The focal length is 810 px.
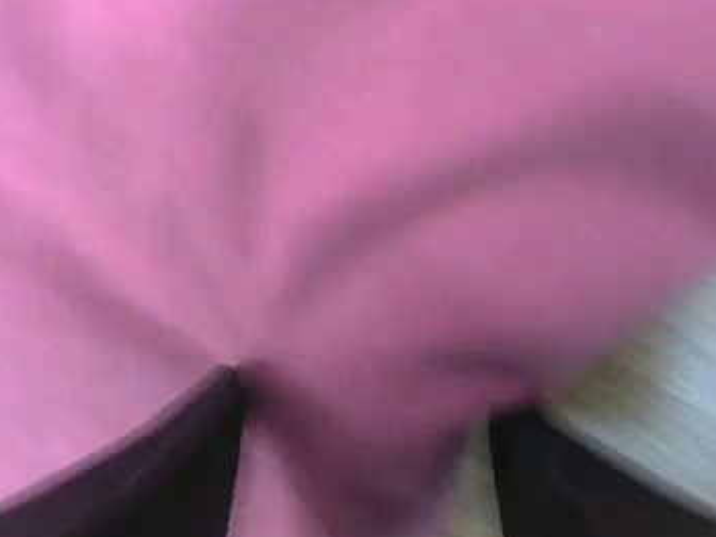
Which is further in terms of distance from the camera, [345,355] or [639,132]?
[345,355]

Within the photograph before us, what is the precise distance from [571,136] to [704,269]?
0.035 meters

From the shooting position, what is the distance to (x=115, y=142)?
13.7 cm

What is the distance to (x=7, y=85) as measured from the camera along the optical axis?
0.139m

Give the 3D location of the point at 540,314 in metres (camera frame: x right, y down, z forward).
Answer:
(0.029, 0.007, 0.129)

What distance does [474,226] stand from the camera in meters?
0.125

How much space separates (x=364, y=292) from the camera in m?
0.133

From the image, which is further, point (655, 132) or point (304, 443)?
point (304, 443)

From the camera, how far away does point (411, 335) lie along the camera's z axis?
0.134 metres

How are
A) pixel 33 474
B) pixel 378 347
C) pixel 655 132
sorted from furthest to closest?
pixel 33 474
pixel 378 347
pixel 655 132

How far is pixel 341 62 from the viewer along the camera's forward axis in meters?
0.122

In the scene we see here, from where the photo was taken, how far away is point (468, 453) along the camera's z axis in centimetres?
15.7

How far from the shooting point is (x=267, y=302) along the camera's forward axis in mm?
140

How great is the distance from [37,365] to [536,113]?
0.346ft

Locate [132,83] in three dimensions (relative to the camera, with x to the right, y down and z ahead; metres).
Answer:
(-0.036, -0.030, 0.132)

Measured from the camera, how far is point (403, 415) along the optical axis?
5.58 inches

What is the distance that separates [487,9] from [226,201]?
5.2 centimetres

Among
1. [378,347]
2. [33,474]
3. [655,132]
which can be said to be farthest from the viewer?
[33,474]

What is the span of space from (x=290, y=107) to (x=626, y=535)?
8.2cm

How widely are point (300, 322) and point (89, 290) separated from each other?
1.58 inches

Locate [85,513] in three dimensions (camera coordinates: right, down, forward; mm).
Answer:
(-28, 25, 84)

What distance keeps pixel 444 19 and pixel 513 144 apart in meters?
0.021

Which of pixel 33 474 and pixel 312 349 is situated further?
pixel 33 474
